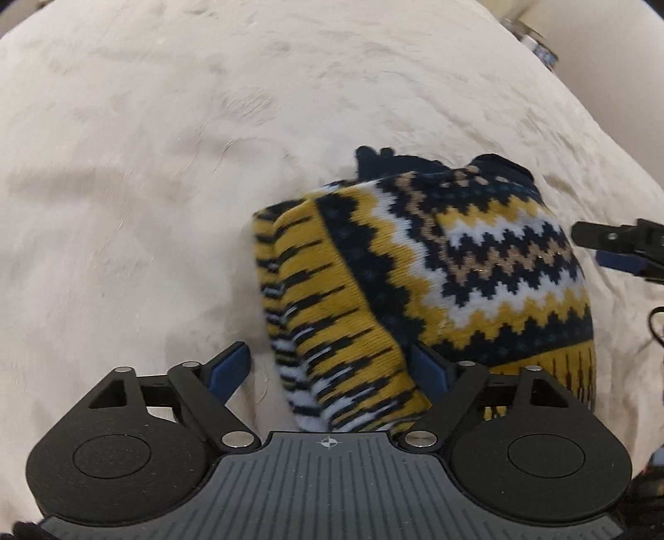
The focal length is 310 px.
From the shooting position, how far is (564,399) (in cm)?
6.7

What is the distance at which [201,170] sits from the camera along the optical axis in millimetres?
168

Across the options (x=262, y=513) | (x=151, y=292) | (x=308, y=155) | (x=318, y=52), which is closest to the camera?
(x=262, y=513)

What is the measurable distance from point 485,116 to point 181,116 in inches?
14.68

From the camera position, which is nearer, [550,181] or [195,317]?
[195,317]

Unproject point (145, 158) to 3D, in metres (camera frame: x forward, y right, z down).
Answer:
(0.158, -0.116, -0.076)

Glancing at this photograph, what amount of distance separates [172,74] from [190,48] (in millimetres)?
56

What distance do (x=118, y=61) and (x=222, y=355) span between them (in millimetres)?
293

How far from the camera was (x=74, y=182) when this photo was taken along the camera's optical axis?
0.442 feet

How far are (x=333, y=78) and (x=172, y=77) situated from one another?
0.517 feet

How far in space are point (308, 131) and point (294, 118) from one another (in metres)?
0.02

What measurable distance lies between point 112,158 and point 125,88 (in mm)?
88

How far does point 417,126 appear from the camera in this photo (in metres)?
0.27

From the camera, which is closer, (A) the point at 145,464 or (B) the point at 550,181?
(A) the point at 145,464

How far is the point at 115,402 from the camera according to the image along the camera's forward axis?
0.07 metres

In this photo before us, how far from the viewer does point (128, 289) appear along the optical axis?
130mm

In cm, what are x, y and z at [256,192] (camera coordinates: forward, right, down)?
(17.6, -4.4, -5.2)

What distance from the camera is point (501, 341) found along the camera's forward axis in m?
0.14

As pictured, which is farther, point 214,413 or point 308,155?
point 308,155

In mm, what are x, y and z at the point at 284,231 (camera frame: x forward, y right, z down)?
(153, -23, -24)

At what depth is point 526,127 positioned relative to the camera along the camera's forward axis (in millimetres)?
382

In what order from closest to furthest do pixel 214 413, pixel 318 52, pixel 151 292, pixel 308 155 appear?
pixel 214 413 < pixel 151 292 < pixel 308 155 < pixel 318 52

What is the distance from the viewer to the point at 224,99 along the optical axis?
0.660 ft
